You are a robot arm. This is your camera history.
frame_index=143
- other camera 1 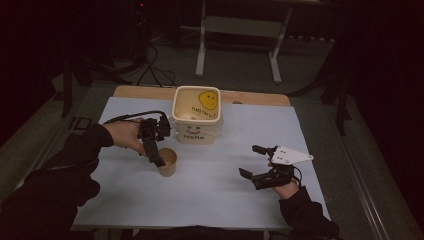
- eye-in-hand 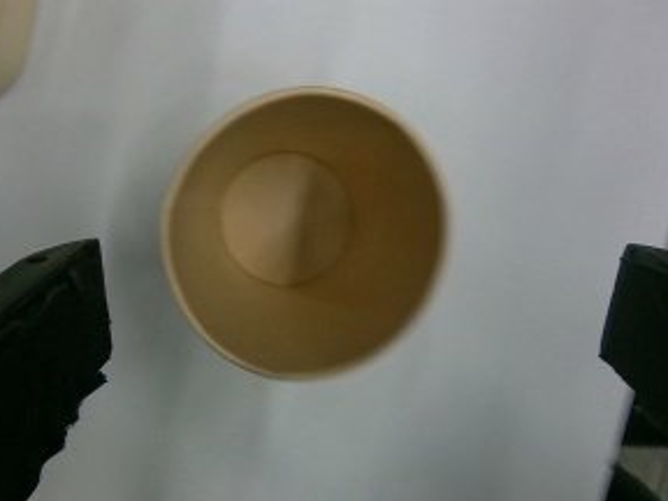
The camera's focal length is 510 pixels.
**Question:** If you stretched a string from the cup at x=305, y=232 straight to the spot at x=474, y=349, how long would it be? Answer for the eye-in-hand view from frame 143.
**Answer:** ~9cm

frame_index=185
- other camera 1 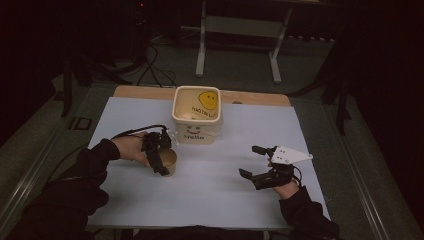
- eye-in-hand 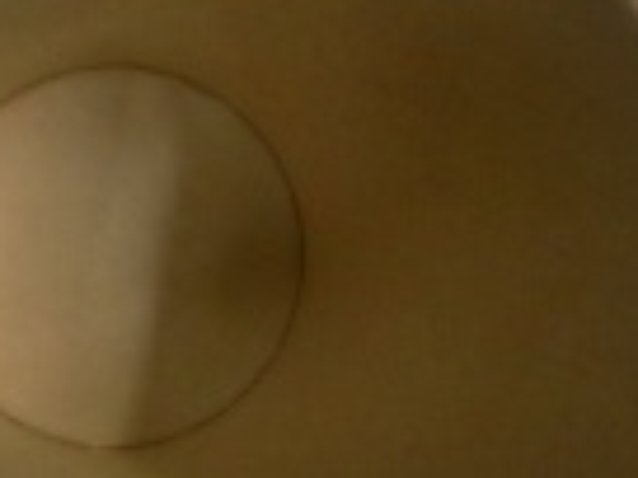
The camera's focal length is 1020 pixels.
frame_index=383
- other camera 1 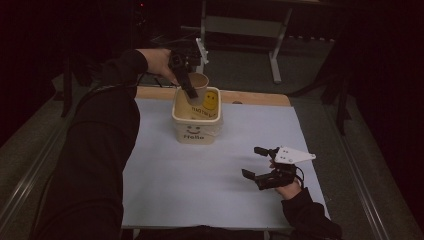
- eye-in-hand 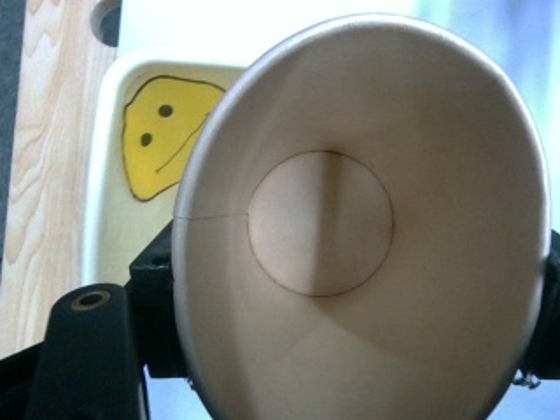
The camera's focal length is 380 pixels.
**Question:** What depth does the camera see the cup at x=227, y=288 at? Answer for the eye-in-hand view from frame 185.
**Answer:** I'd say 14cm.

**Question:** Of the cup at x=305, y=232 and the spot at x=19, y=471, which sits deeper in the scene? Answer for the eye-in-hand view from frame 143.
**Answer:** The cup at x=305, y=232 is further.

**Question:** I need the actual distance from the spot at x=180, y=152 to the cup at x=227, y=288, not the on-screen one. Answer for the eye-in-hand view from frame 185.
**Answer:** That's roughly 2cm.

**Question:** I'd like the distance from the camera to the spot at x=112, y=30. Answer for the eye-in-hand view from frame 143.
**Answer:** Around 19cm.

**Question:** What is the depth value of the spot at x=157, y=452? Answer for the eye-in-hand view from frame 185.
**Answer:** Close to 14cm.

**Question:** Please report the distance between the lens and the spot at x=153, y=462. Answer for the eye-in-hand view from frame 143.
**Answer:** Close to 21cm.

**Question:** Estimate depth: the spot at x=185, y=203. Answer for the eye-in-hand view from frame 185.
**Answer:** 14cm, roughly.

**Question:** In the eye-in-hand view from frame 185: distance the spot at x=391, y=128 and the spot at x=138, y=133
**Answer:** Around 4cm, point to point.

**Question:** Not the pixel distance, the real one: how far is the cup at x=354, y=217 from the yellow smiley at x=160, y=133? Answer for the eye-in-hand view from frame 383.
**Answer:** It comes to 16cm.

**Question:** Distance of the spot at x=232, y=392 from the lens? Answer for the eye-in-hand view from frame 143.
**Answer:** I'd say 21cm.

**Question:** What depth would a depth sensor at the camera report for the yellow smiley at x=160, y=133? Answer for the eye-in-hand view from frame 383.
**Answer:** That's 23cm.

